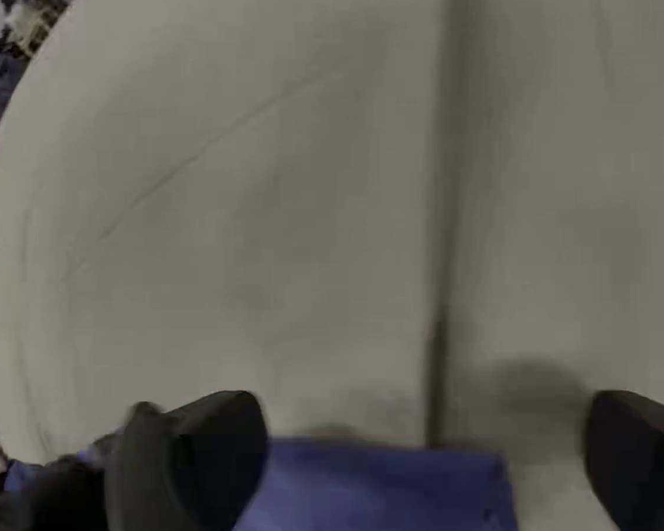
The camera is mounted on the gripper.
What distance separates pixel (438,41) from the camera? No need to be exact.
approx. 11 cm

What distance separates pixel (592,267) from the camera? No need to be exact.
approx. 9 cm

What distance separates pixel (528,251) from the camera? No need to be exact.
approx. 9 cm

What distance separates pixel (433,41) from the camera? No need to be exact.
approx. 11 cm

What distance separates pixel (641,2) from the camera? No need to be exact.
approx. 7 cm

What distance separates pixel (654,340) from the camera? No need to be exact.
approx. 7 cm

